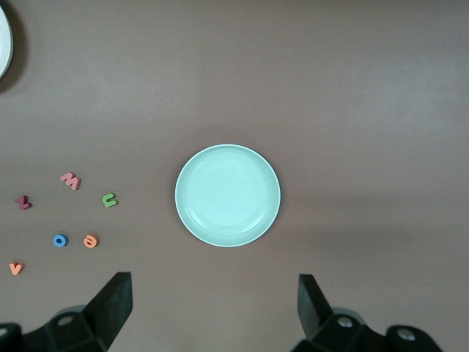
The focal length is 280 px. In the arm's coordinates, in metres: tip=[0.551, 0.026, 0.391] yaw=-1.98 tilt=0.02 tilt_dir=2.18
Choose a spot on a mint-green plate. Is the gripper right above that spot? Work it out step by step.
Mint-green plate: pixel (227, 185)
Where the gripper would land: (231, 180)
Gap right in the image ≈ -0.007 m
Gap up in the image ≈ -0.009 m
Image right, in the arm's axes = (cos(yaw), sin(yaw)) = (cos(-1.98), sin(-1.98)) = (-0.398, -0.917)
Image up, in the arm's axes = (-sin(yaw), cos(yaw)) = (0.917, -0.398)
Move = gap right × image right + gap up × image up = -0.007 × (-0.398, -0.917) + (-0.009) × (0.917, -0.398) = (-0.005, 0.010) m
New position = tip + move = (0.551, 0.026) + (-0.005, 0.010) = (0.546, 0.036) m
Distance to move = √((-0.005)² + 0.010²) = 0.011 m
Lined up (within 0.02 m)? 0.011 < 0.02, so yes
